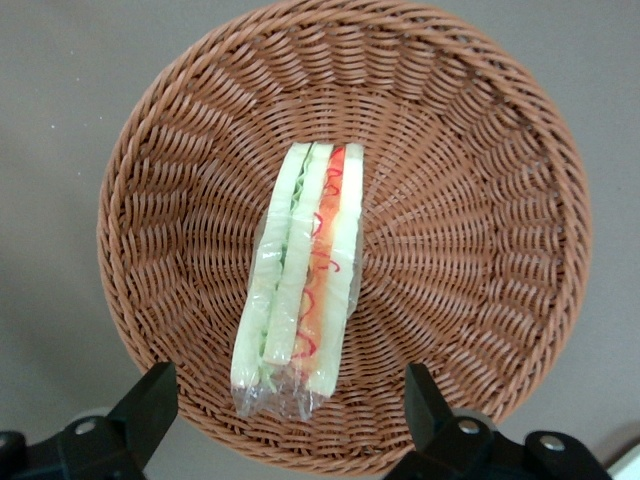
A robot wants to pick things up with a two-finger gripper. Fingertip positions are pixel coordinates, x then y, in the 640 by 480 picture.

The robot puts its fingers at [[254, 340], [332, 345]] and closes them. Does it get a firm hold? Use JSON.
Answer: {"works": false, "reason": "too_narrow"}

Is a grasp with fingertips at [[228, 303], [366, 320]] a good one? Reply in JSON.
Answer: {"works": true}

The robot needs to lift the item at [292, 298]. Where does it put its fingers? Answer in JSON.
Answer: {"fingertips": [[213, 306], [380, 309]]}

